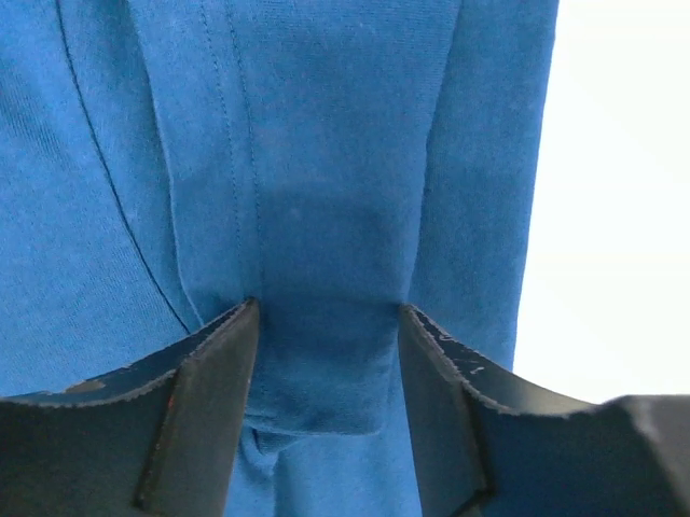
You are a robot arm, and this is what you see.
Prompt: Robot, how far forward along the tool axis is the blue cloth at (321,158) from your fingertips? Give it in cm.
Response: 2.7cm

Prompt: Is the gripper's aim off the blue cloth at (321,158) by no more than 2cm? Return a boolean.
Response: false

